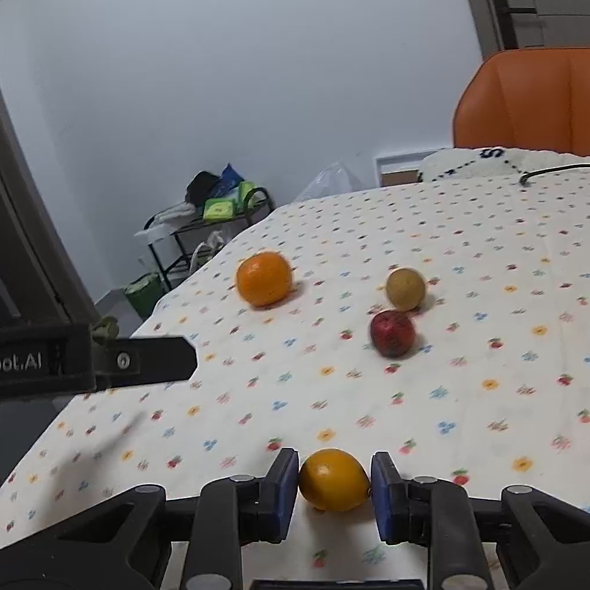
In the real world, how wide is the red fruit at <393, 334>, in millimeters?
24 mm
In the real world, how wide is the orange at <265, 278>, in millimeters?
44 mm
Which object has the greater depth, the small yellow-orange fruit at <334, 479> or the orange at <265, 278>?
the orange
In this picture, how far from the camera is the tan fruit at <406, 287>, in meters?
0.257 m
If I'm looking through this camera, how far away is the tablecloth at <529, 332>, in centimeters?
21.9 cm
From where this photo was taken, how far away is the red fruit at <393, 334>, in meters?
0.226 m
